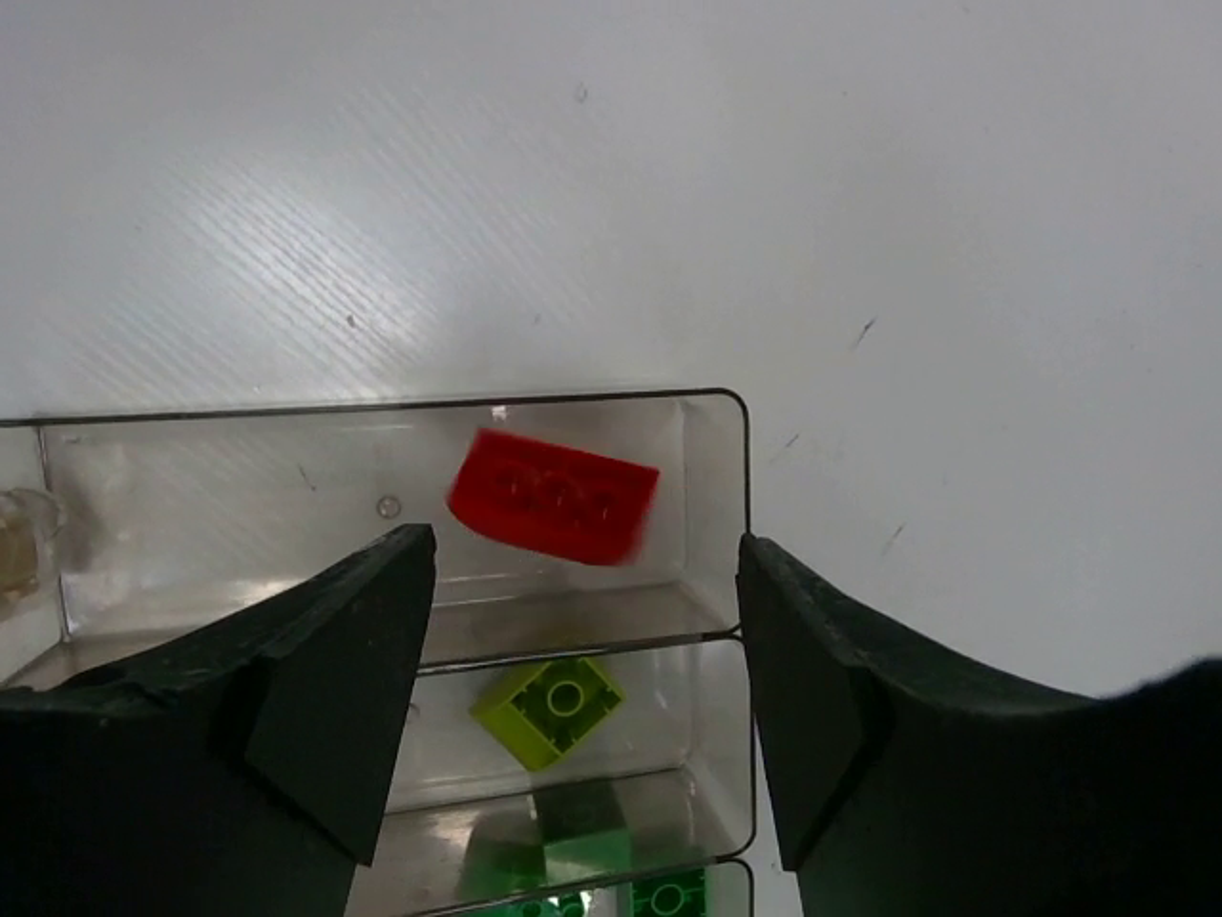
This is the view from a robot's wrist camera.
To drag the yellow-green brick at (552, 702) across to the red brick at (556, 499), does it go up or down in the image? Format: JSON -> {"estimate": "up"}
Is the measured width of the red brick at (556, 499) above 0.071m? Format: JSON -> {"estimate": false}
